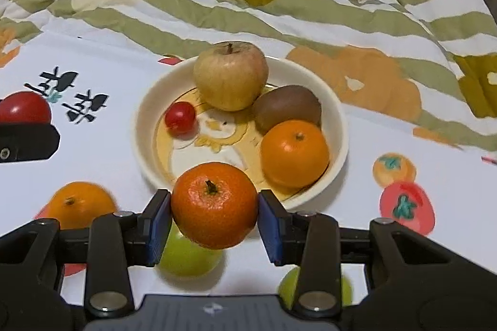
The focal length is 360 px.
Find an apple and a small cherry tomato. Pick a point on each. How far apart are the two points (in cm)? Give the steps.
Apple: pixel (230, 76), depth ≈ 32.2 cm
Small cherry tomato: pixel (180, 117), depth ≈ 32.9 cm
Offset across the image ≈ 5.9 cm
Depth offset = 32.9 - 32.2 = 0.7 cm
Distance = √(offset across the image² + depth offset²) = √(5.9² + 0.7²) = 5.9 cm
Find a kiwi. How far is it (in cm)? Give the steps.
Pixel: (286, 108)
Opposite edges: (252, 112), (320, 103)
Size in the image = √((320 - 252)² + (112 - 103)²) = 69 px
Physical size ≈ 6.5 cm
Distance = focal length · physical size / size in the image = 360 · 6.5 / 69 = 33.9 cm
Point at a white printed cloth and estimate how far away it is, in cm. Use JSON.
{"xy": [444, 150], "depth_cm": 32.3}
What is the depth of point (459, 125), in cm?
55.3
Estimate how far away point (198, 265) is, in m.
0.23
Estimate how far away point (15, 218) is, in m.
0.28
